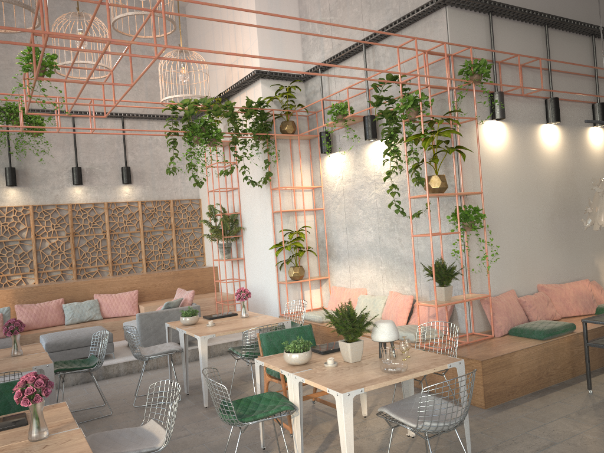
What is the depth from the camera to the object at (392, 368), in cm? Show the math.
Edge pixels: (380, 368), (407, 366)
Real span across the line of sight ≈ 21.4 cm
Span in pixels = √((407 − 380)² + (368 − 366)²) = 27 px
Focal length ≈ 520 px
Depth = focal length × real span ÷ span in pixels = 520 × 21.4 ÷ 27 = 412.1 cm
